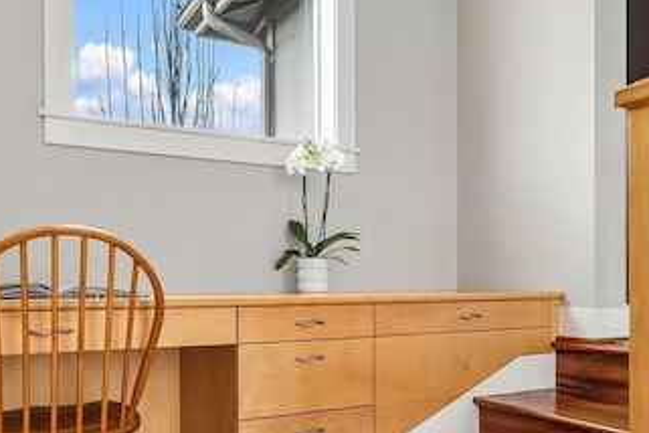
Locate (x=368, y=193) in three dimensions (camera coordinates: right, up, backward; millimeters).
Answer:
(203, 106, -3311)

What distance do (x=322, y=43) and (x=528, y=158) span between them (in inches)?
41.3

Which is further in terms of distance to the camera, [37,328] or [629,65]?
[629,65]

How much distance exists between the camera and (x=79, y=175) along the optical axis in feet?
8.81

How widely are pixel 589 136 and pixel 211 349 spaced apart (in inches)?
64.2

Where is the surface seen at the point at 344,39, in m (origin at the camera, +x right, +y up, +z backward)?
(0.09, 0.79, -3.25)

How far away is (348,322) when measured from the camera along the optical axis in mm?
2470

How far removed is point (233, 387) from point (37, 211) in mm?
946

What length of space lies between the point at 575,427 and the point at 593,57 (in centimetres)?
142

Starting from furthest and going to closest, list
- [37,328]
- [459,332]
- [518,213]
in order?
[518,213], [459,332], [37,328]

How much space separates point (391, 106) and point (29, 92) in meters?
1.55

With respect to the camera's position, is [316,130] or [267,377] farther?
[316,130]

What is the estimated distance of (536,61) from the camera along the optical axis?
122 inches

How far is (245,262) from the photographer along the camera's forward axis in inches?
118

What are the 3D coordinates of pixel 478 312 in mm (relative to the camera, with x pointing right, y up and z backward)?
(575, -356, -2746)

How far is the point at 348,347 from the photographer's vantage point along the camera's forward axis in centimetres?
247

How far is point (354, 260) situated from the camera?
10.7 ft

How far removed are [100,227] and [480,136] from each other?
1.74m

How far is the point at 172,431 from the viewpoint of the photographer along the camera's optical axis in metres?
2.76

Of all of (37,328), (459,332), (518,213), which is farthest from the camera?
(518,213)

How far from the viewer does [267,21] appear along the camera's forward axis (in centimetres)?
327

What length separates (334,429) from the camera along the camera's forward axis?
2.44 meters

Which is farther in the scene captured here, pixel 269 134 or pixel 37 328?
pixel 269 134
